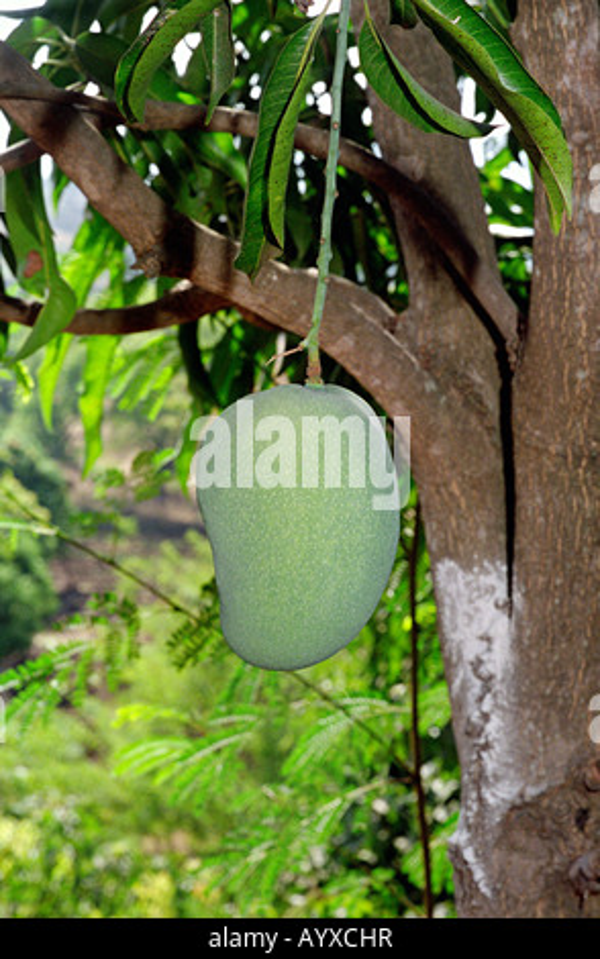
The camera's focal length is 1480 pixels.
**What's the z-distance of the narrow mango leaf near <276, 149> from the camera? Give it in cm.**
Approx. 66.2 centimeters

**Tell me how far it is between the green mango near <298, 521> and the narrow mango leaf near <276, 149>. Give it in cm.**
Approx. 17.2 centimeters

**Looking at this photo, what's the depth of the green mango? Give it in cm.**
Approx. 61.4 centimeters

